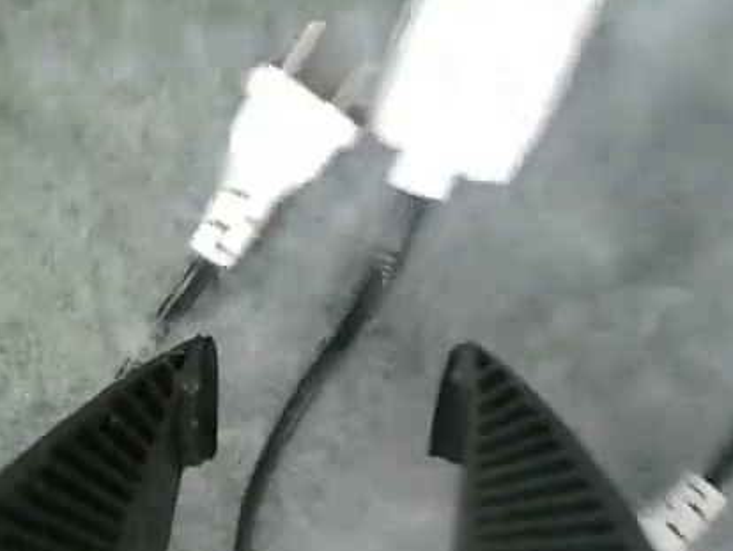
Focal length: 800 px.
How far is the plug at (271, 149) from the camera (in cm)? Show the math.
Physical size ~ 2.1 cm
Endpoints: (235, 113), (306, 184)
Apparent size = sqrt((306 - 235)**2 + (184 - 113)**2) = 100 px
Depth = focal length * physical size / apparent size = 800 * 2.1 / 100 = 16.8 cm
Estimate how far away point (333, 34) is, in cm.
16.6
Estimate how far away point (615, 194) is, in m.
0.181
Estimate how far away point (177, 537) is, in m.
0.189
